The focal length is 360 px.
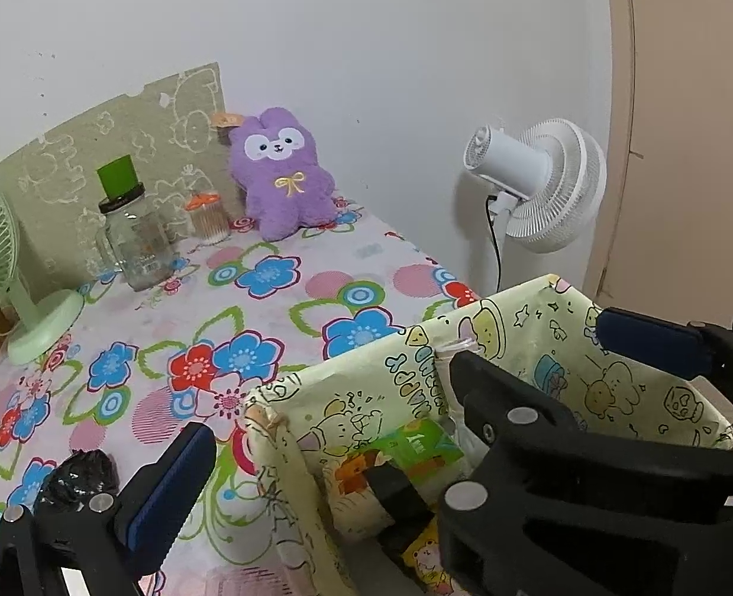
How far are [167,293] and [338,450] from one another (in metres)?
0.361

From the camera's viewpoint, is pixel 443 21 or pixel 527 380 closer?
pixel 527 380

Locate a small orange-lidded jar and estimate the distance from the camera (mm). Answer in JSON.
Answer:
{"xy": [207, 216], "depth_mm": 510}

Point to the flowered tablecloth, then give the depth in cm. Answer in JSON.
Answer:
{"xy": [267, 323], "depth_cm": 35.8}

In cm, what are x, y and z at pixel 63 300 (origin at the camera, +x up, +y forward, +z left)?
(0.6, 43.5, 48.4)

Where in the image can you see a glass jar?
(133, 240)

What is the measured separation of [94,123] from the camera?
41.0 centimetres

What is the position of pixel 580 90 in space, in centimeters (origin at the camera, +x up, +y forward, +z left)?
(59.5, 77.3, -59.7)

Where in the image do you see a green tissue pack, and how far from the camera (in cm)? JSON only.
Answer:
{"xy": [403, 459], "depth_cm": 16.9}

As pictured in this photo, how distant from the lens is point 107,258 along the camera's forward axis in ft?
1.733

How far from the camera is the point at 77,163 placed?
16.76 inches

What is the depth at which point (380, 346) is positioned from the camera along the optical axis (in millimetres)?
175

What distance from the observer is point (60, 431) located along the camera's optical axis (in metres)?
0.257

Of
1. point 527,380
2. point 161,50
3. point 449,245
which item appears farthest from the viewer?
point 449,245

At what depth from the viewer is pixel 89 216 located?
47.7 centimetres

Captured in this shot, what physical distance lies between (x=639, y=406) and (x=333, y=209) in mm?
465

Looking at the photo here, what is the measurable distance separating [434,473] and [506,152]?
0.590 metres

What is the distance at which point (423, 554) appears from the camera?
0.144 meters

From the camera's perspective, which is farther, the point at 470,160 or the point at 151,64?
the point at 470,160

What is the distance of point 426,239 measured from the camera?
0.826 m

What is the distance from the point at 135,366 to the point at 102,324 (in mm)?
144
